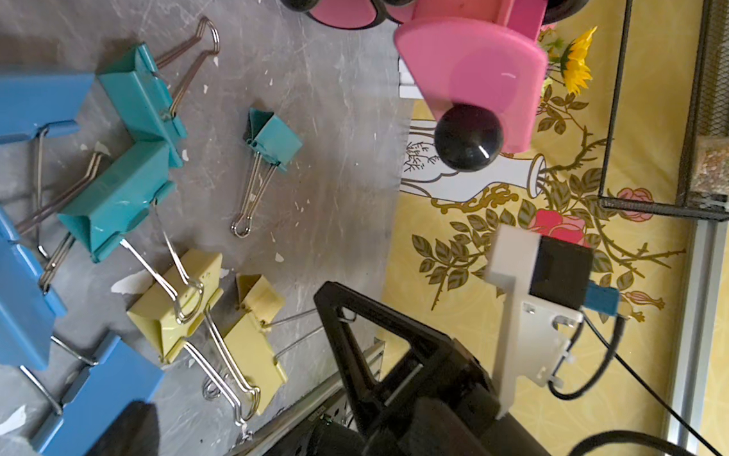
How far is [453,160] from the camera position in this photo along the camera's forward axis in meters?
0.211

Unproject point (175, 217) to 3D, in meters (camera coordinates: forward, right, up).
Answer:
(0.221, -0.104, 0.006)

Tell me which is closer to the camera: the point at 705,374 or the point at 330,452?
the point at 330,452

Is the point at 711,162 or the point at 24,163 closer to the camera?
the point at 24,163

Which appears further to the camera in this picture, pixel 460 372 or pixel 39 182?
pixel 460 372

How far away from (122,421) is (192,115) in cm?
17.3

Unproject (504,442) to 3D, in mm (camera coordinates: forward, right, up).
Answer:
(231, 63, -93)

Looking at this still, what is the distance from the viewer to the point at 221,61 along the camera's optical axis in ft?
0.771

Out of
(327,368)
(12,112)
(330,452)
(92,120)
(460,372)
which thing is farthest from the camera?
(327,368)

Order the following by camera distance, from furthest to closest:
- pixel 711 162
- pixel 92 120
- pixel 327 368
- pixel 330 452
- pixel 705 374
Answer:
pixel 705 374, pixel 711 162, pixel 327 368, pixel 330 452, pixel 92 120

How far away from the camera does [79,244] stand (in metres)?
0.166

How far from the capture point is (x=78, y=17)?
0.474 feet

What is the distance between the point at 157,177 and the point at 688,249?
0.729 metres

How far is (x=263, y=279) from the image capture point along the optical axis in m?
0.305

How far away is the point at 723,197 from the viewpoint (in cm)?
59.4

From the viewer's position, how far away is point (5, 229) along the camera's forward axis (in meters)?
0.120

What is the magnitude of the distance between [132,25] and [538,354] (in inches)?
9.88

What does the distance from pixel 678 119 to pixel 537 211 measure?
214 millimetres

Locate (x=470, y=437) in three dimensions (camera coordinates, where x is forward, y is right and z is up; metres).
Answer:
(0.087, 0.018, -0.035)

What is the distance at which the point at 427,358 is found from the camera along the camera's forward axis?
0.237 m

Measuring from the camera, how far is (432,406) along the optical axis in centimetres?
9.6

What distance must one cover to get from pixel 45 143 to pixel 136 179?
0.036 meters

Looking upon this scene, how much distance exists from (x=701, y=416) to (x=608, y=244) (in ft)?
0.716
